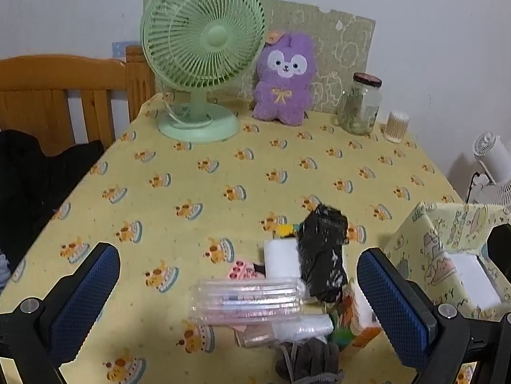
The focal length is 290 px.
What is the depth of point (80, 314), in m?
0.07
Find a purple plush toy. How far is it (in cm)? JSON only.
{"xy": [286, 64], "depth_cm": 61.2}
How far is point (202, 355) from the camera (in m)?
0.22
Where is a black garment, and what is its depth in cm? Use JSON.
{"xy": [26, 186], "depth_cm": 63.4}
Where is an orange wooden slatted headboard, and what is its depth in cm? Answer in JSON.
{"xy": [26, 87], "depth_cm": 72.8}
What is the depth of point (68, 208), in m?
0.36
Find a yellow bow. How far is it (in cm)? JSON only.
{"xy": [281, 94], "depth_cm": 61.9}
